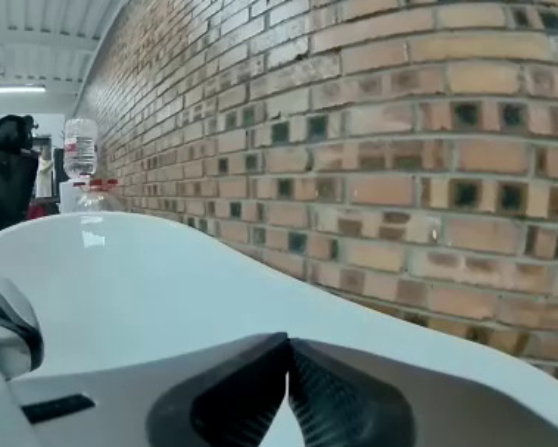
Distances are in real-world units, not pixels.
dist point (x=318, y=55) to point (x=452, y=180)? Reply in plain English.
338 mm
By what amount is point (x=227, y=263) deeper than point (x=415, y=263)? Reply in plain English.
It's 230 mm farther away.
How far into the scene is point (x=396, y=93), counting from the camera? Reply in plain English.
Somewhere near 305 mm.
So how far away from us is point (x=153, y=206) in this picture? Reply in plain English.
Looks like 910 mm.
